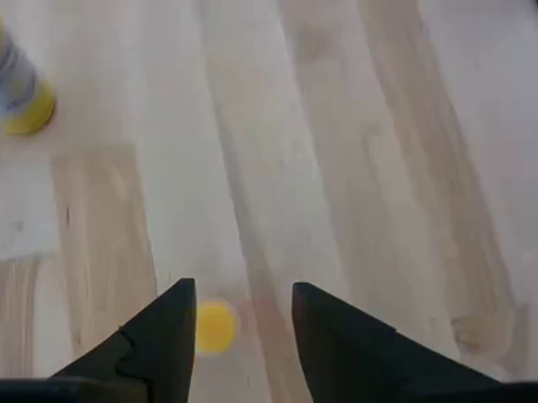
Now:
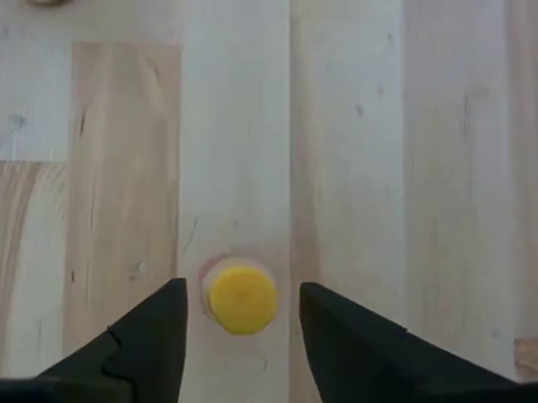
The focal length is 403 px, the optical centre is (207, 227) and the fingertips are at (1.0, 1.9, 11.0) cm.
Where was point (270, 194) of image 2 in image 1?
[224, 241]
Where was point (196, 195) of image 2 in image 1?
[166, 255]
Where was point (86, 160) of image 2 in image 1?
[74, 246]
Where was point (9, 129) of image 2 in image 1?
[11, 234]
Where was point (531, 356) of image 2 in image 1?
[468, 332]
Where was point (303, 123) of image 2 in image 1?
[238, 182]
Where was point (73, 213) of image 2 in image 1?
[71, 289]
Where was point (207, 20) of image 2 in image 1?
[150, 121]
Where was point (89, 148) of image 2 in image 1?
[76, 236]
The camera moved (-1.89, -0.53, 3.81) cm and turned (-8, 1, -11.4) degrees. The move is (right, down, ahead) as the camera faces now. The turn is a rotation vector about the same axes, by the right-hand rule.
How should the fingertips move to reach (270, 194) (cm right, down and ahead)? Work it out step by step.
Same point in image 1: (224, 241)
Lens distortion: small
Without the rotation = (224, 241) rotated by (8, -1, 11.4) degrees = (220, 187)
Disparity in x = 220 - 270 = -50 px
Pixels from centre = 220 - 207 = 13 px
Depth = (focal length * move right - pixels from centre * move ahead) / disparity = (403 * (-1.89) - 13 * 3.81) / (-50) = (-761.67 - 49.53) / (-50) = -811.2 / (-50) = 16.2 cm
Right of the camera = (x - centre x) * depth / focal length = (270 - 207) * 16.2 / 403 = 2.5 cm
Down from the camera = (y - centre y) * depth / focal length = (194 - 227) * 16.2 / 403 = -1.3 cm
Offset = (right, down, depth) - fingertips = (2.5, -1.3, 16.2) - (1.0, 1.9, 11.0) = (1.5, -3.2, 5.2) cm
Between the fingers? no
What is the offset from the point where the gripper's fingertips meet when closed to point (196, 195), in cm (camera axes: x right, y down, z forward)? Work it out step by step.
Same point in image 1: (166, 255)
Lens distortion: small
Without the rotation = (166, 255) rotated by (8, -1, 11.4) degrees = (160, 190)
Disparity in x = 160 - 196 = -36 px
Pixels from centre = 160 - 207 = -47 px
Depth = (focal length * move right - pixels from centre * move ahead) / disparity = (403 * (-1.89) - (-47) * 3.81) / (-36) = (-761.67 - (-179.07)) / (-36) = -582.6 / (-36) = 16.2 cm
Right of the camera = (x - centre x) * depth / focal length = (196 - 207) * 16.2 / 403 = -0.4 cm
Down from the camera = (y - centre y) * depth / focal length = (195 - 227) * 16.2 / 403 = -1.3 cm
Offset = (right, down, depth) - fingertips = (-0.4, -1.3, 16.2) - (1.0, 1.9, 11.0) = (-1.4, -3.2, 5.2) cm
Between the fingers? no
